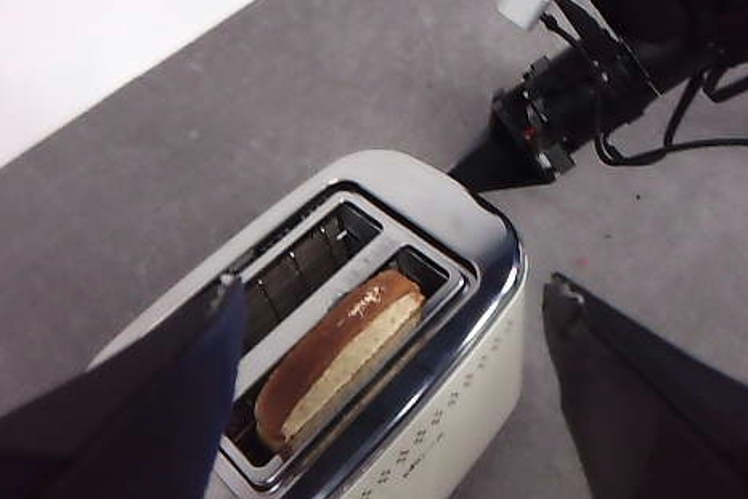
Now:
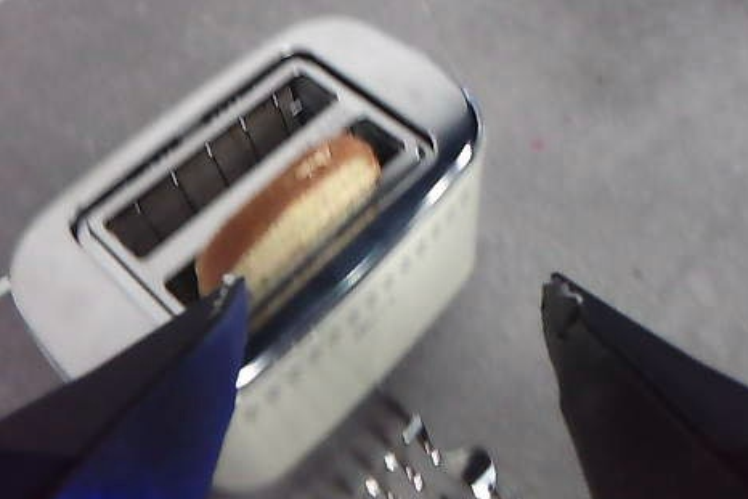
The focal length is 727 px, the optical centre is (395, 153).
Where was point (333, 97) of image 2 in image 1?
[378, 227]
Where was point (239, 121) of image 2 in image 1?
[290, 254]
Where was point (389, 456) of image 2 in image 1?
out of view
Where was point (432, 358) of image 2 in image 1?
[482, 491]
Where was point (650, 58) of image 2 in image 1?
[688, 173]
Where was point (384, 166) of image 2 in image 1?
[429, 296]
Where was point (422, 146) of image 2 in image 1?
[466, 275]
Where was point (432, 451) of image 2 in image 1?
out of view
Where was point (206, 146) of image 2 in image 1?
[257, 279]
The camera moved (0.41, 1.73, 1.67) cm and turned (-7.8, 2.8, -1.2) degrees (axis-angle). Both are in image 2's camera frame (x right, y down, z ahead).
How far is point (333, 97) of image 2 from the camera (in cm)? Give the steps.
Same point in image 1: (378, 227)
Lens distortion: small
Without the rotation = (378, 227) rotated by (7.8, -2.8, 1.2) degrees = (342, 127)
Shift in y = 127 − 97 = 30 px
Pixels from centre = 127 − 153 = -26 px
Depth = (focal length × move down − pixels from centre × move ahead) ÷ shift = (727 × 1.73 − (-26) × 1.67) ÷ 30 = (1257.71 − (-43.42)) ÷ 30 = 1301.13 ÷ 30 = 43.4 cm
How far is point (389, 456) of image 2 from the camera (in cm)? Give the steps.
Same point in image 1: out of view, so can't triangulate
Depth by eye ≈ 48.0 cm
